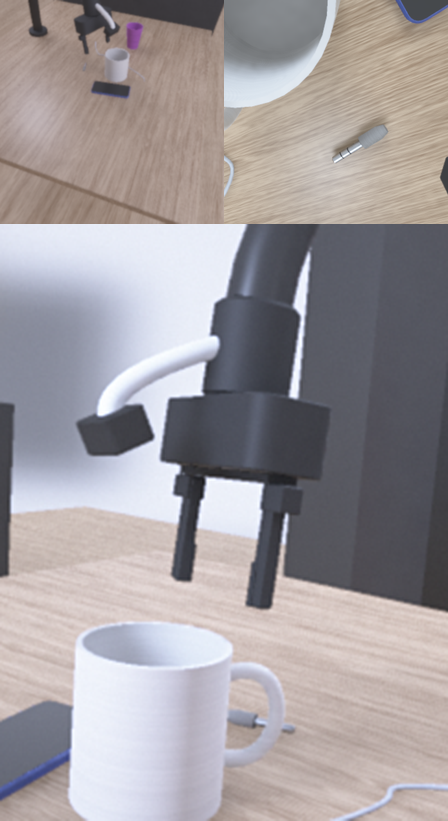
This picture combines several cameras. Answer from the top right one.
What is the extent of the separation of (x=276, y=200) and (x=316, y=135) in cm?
8.5

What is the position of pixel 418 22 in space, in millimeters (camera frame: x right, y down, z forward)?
(55, -60, 185)

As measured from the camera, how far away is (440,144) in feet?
0.767

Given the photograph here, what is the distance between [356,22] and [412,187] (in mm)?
153

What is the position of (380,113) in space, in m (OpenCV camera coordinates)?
(0.035, 0.001, 0.224)

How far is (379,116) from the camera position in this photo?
22.5cm

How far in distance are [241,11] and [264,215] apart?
0.647 feet

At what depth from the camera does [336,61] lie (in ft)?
0.676

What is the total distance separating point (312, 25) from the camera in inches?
7.53

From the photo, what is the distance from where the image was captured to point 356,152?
0.241m

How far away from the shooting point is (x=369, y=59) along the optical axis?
0.205 m

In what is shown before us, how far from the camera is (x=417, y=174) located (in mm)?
248

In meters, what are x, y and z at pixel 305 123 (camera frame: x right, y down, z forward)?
(-0.026, 0.010, 0.230)

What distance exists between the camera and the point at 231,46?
17.7 centimetres

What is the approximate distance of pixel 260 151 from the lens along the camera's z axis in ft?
0.802
